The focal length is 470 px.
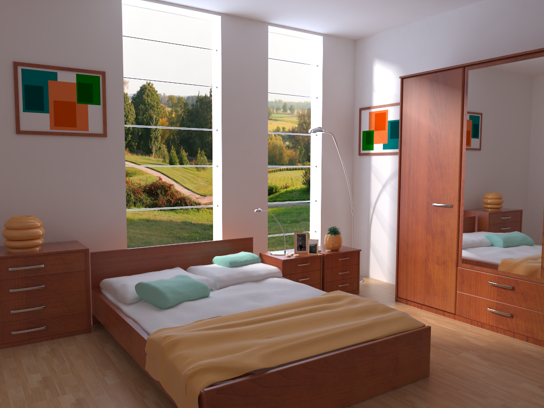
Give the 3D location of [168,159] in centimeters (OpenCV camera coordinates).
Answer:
(-137, -59, 625)

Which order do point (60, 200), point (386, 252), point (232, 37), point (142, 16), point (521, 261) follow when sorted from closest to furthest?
point (521, 261) < point (60, 200) < point (232, 37) < point (386, 252) < point (142, 16)

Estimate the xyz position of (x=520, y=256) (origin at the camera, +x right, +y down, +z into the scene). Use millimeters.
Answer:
(1729, 368, 3279)

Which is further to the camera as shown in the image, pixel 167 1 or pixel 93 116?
pixel 167 1

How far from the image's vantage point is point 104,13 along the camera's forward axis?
372 cm

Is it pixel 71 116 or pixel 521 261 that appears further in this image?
pixel 71 116

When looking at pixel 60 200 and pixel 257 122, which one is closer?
pixel 60 200

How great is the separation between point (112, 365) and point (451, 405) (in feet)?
6.36

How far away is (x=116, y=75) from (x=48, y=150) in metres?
0.80

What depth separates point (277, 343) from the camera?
2.33 m

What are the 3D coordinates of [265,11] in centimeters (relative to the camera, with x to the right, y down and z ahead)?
(-5, -172, 422)

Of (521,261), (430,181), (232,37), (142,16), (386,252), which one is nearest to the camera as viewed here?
(521,261)

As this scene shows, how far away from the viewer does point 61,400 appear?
2434 millimetres

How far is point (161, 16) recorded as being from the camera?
19.9 ft

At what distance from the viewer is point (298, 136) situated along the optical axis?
686 centimetres

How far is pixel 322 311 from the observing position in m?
2.88

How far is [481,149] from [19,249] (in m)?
3.36

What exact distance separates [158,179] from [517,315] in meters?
4.46

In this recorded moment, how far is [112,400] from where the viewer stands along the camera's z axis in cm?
244

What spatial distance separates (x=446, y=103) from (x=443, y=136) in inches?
10.2

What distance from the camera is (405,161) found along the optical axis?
409 cm

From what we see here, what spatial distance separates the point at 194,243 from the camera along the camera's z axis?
4002 mm

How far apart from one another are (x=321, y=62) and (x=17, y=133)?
2986 mm
